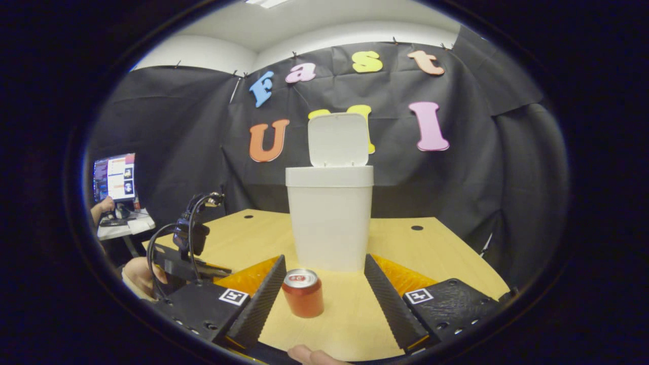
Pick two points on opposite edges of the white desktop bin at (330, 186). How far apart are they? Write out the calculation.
Physical span ≈ 18.4 cm
Edge pixels: (288, 192), (371, 192)
Span in the image = 371 − 288 = 83 px
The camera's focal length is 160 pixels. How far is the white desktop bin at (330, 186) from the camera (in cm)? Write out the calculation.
Depth = focal length × physical span / span in the image = 160 × 18.4 / 83 = 35.5 cm
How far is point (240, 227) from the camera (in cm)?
67.7
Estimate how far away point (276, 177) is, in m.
0.948
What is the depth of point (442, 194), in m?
0.660
